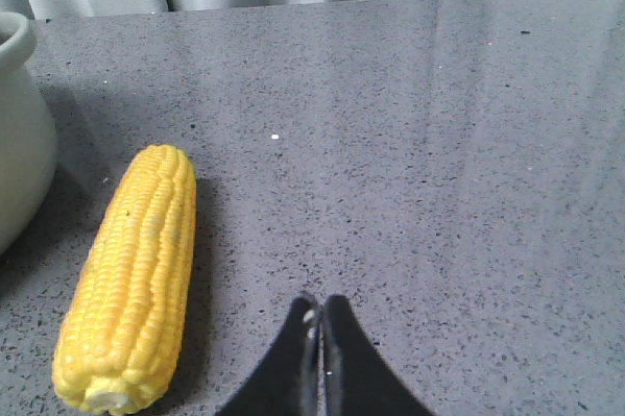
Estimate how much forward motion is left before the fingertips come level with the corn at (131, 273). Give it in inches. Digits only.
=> 4.0
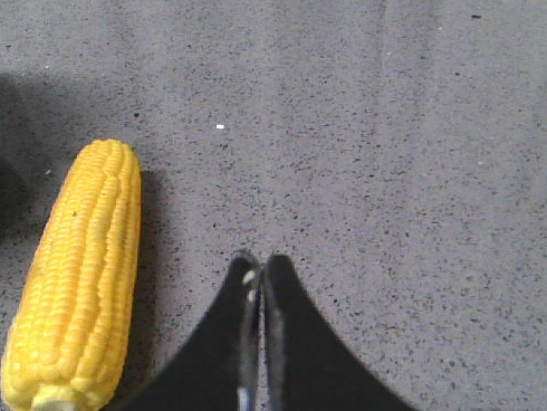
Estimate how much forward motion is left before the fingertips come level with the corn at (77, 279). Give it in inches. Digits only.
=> 4.2
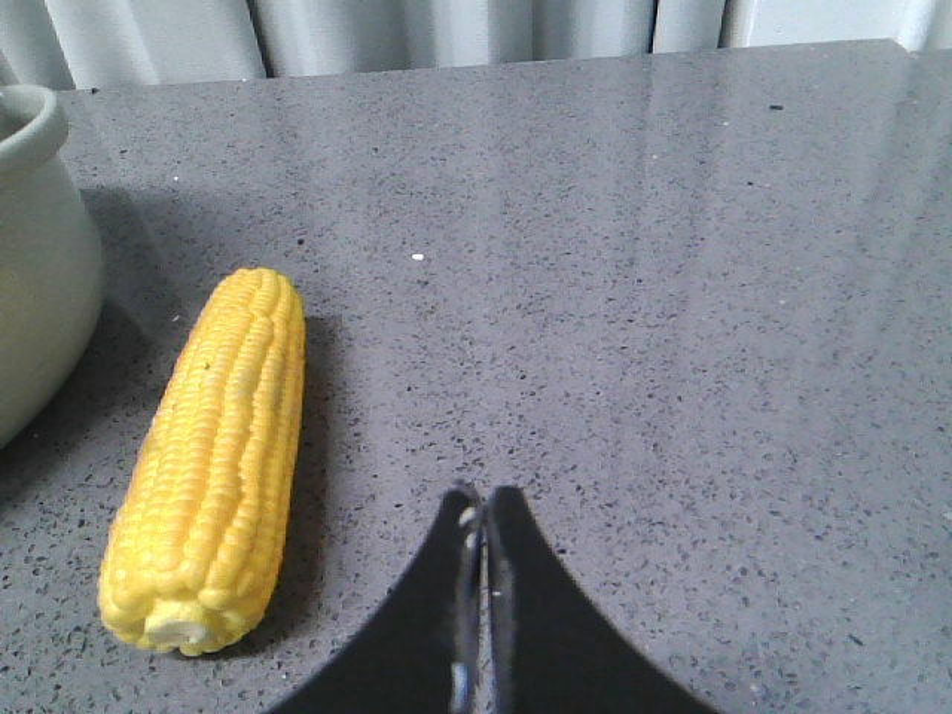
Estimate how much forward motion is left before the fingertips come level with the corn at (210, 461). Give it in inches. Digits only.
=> 3.8
